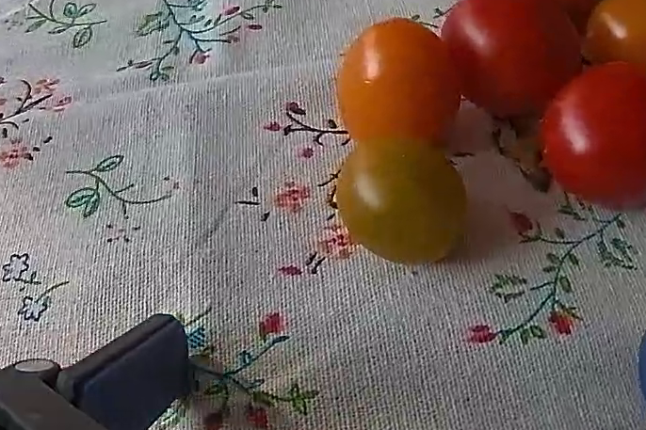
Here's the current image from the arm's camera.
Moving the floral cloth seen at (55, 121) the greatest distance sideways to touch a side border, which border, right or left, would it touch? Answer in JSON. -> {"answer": "right"}
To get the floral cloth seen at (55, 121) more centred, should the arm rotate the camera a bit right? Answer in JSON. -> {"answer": "no"}
